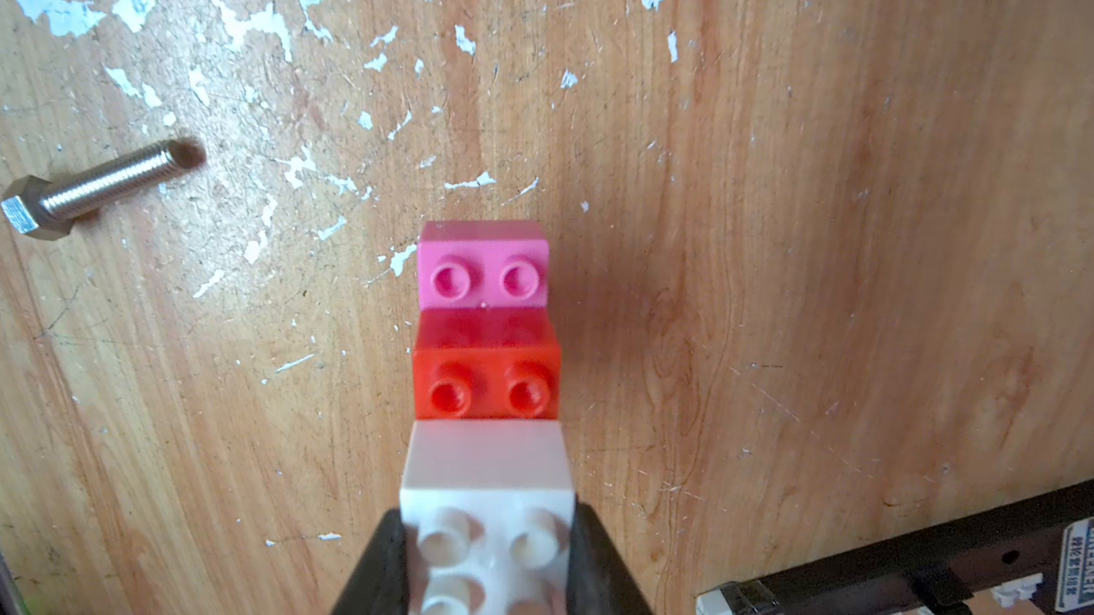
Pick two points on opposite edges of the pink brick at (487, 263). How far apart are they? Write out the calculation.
Actual span ≈ 3.0 cm
Opposite edges: (418, 265), (548, 263)
Apparent span = sqrt((548 - 418)^2 + (265 - 263)^2) = 130 px
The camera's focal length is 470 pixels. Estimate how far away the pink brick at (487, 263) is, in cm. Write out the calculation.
Depth = focal length * actual span / apparent span = 470 * 3.0 / 130 = 10.8 cm
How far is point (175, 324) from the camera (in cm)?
21.8
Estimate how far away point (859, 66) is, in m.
0.195
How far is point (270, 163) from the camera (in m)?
0.197
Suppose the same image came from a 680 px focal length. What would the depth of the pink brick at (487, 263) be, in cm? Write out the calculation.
Depth = focal length * actual span / apparent span = 680 * 3.0 / 130 = 15.7 cm
